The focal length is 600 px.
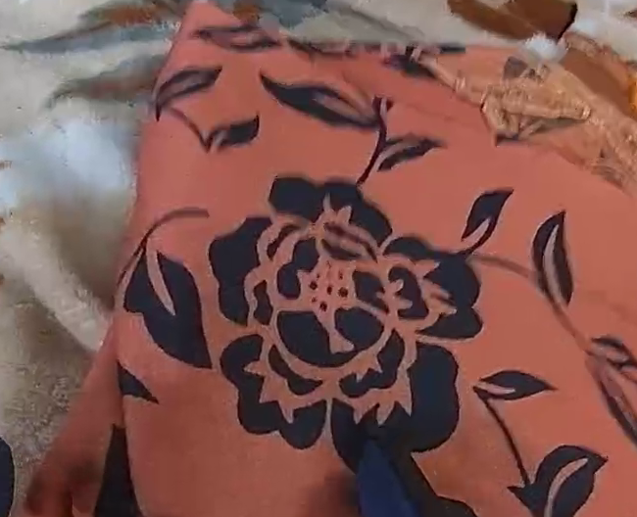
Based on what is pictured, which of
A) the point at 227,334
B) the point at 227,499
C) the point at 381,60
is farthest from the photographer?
the point at 381,60

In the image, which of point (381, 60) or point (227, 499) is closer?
point (227, 499)

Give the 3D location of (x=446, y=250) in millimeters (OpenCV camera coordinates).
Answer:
(33, -2, 154)

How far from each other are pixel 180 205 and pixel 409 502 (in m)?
0.085

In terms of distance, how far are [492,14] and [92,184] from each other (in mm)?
198

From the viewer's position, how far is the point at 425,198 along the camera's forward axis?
0.536 ft

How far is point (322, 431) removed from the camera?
0.116 m

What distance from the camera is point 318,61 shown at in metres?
0.204

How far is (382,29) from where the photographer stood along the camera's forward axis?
0.830 ft

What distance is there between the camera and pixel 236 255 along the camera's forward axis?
0.134 metres

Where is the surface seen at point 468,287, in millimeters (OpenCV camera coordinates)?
(38, 7, 148)

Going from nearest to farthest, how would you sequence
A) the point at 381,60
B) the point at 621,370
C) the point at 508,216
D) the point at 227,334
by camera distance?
the point at 227,334
the point at 621,370
the point at 508,216
the point at 381,60

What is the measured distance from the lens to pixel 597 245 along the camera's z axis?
0.171 meters

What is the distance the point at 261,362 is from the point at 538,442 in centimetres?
6.3

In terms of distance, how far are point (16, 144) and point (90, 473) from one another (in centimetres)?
11.9

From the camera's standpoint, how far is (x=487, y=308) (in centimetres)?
14.5

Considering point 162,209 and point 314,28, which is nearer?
point 162,209

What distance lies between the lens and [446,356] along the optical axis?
0.132m

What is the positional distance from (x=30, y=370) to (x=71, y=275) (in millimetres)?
29

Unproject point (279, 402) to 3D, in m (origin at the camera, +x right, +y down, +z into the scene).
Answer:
(-0.007, 0.029, 0.118)

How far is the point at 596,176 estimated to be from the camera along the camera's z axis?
0.191 m

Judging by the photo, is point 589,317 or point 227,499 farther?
point 589,317

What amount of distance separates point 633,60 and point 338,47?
0.564ft
